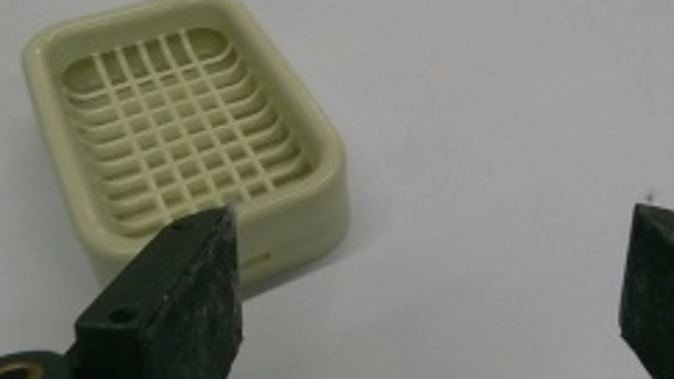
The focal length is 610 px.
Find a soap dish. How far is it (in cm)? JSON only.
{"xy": [187, 129], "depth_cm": 21.6}
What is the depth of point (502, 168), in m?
0.235
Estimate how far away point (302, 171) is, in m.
0.206
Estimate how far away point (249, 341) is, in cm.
18.5
